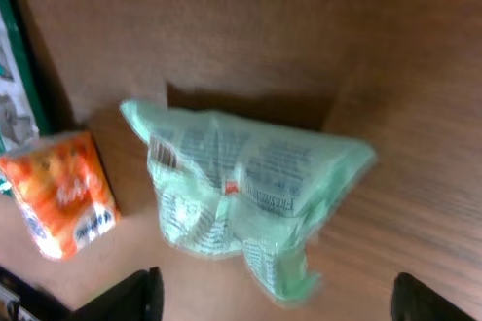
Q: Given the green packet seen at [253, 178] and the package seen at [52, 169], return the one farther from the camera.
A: The package is further away.
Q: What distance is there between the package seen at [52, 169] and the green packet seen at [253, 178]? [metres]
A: Around 0.144 m, point to point.
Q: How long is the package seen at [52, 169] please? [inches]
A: I make the package seen at [52, 169] about 3.0 in.
